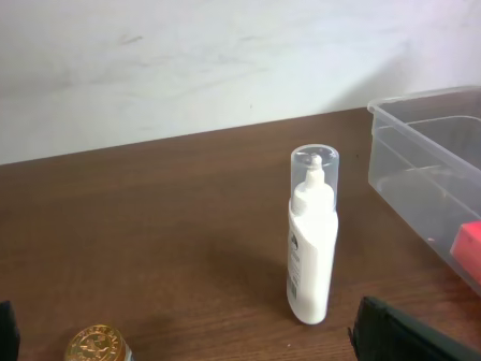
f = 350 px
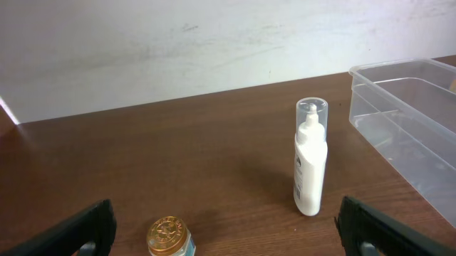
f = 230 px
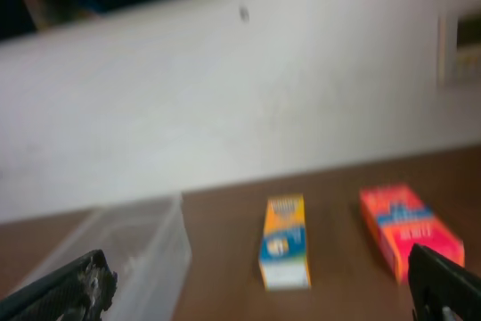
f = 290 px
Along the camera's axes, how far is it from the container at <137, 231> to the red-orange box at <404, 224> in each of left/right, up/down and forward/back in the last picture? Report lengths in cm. right: 35.9 centimetres, up: 3.1 centimetres, back: 9.0 centimetres
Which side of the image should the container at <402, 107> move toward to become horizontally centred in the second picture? left
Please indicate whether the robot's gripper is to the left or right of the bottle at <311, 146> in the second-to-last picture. left
